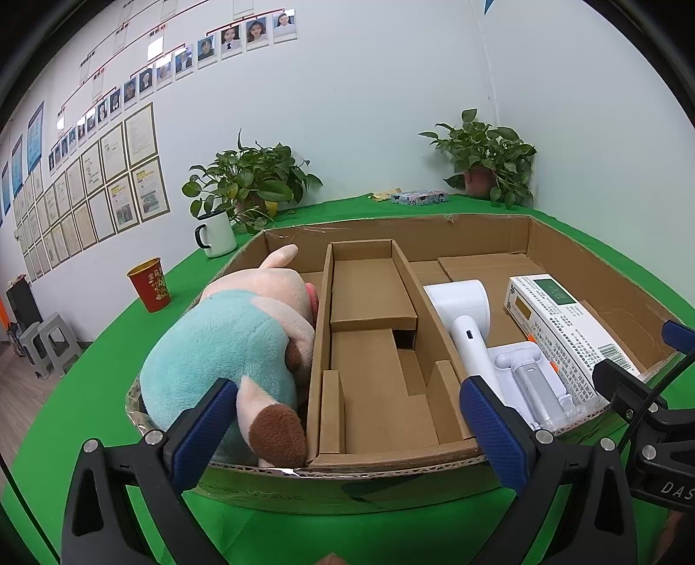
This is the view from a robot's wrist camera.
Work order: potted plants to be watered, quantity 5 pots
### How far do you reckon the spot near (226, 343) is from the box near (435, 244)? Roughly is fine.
36 centimetres

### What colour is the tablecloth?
Green

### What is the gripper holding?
Nothing

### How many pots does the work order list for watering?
5 pots

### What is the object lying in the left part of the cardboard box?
It is a plush stuffed toy.

